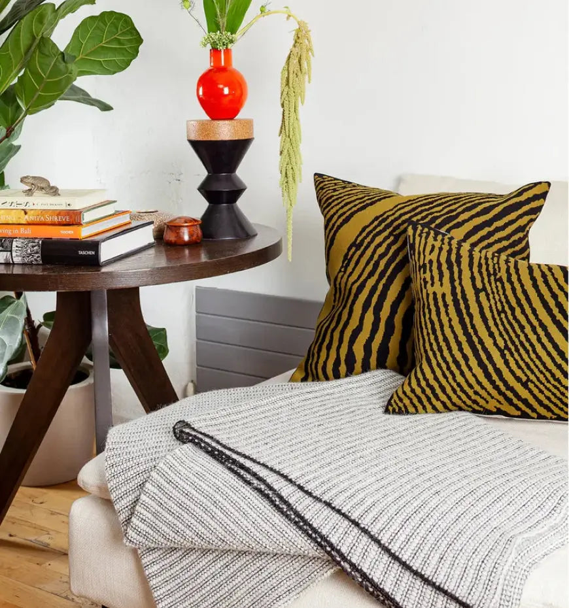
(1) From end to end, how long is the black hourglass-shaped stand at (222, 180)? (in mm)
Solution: around 251 millimeters
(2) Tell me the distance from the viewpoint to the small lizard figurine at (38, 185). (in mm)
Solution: around 2444 millimeters
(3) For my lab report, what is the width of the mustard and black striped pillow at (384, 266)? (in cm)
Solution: around 40.0 centimeters
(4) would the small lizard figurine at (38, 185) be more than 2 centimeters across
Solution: yes
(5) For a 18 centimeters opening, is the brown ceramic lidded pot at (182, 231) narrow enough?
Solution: yes
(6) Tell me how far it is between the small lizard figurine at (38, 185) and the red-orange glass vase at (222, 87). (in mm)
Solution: around 438 millimeters
